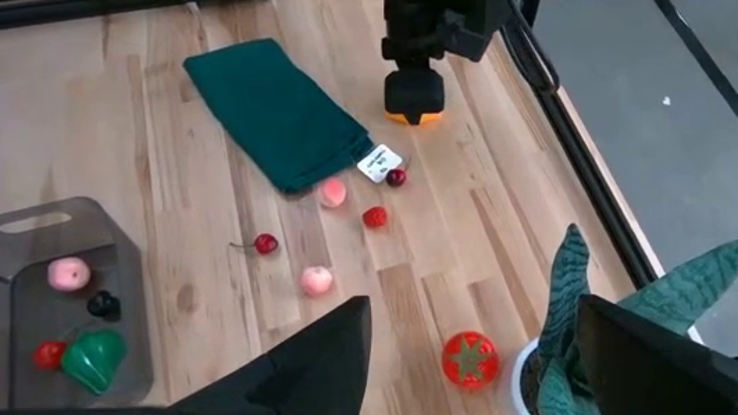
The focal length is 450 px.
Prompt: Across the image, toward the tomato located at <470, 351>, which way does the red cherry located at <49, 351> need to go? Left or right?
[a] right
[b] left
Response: [a] right

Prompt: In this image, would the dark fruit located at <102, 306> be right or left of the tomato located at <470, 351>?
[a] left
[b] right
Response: [a] left

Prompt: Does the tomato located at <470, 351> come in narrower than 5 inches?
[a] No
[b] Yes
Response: [b] Yes

